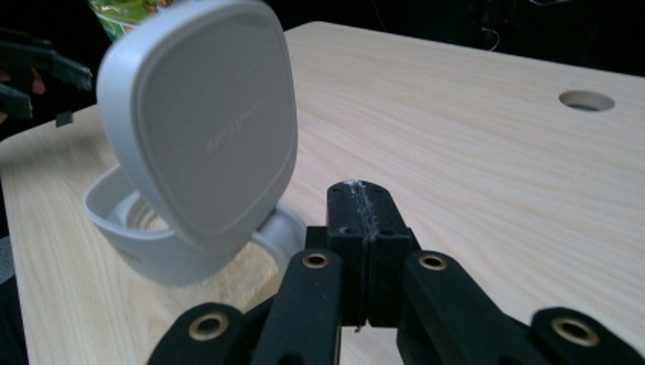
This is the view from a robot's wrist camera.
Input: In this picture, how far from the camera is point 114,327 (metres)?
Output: Maybe 0.222 m.
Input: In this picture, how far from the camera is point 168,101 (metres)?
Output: Maybe 0.089 m.
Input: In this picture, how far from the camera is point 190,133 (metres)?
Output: Maybe 0.099 m.
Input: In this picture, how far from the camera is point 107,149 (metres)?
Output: Maybe 0.410 m.
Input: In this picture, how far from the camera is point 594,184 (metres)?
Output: Maybe 0.260 m.
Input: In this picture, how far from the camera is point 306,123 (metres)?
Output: Maybe 0.391 m.
